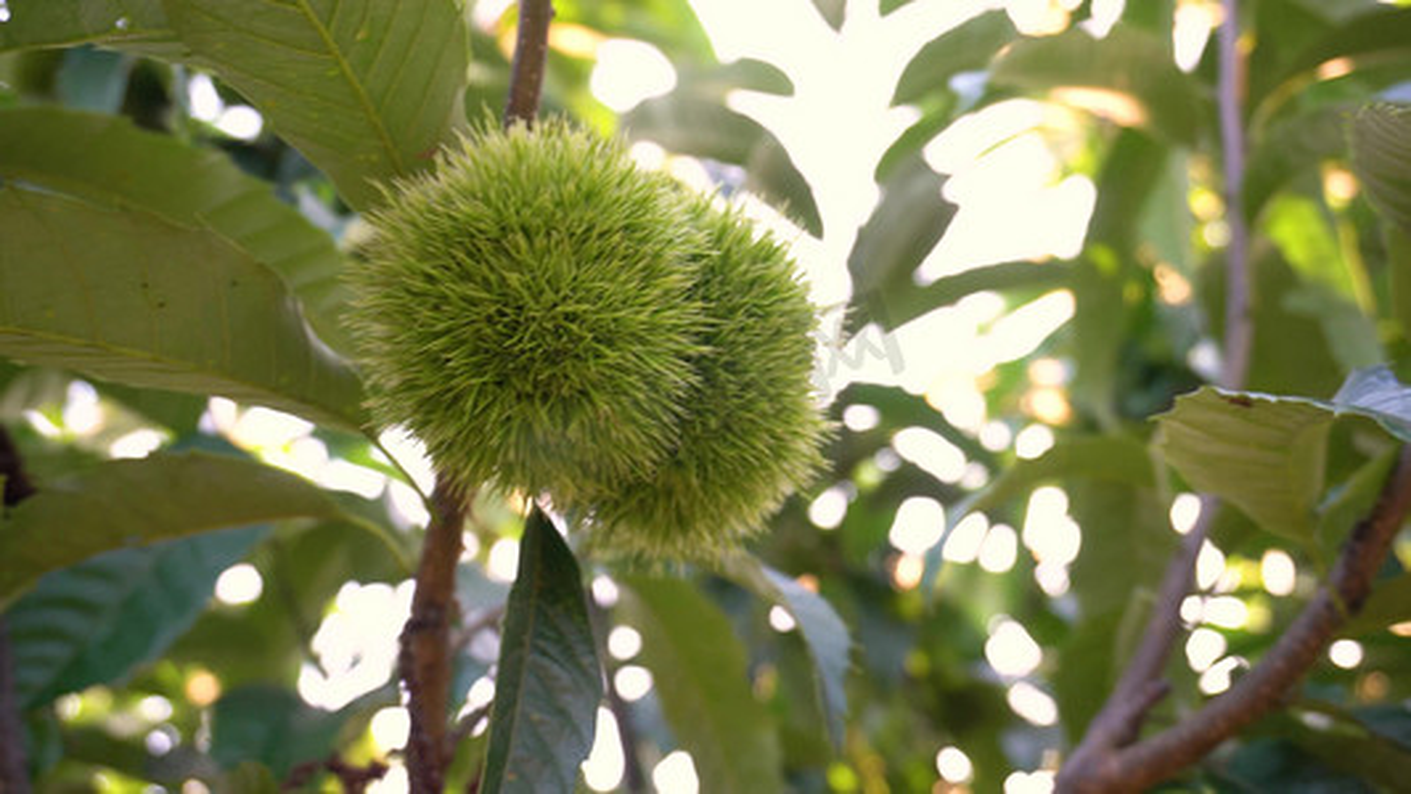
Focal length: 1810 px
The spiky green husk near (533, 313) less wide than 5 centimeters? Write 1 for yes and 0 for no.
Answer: 0
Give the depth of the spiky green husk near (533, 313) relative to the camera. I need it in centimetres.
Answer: 31.2
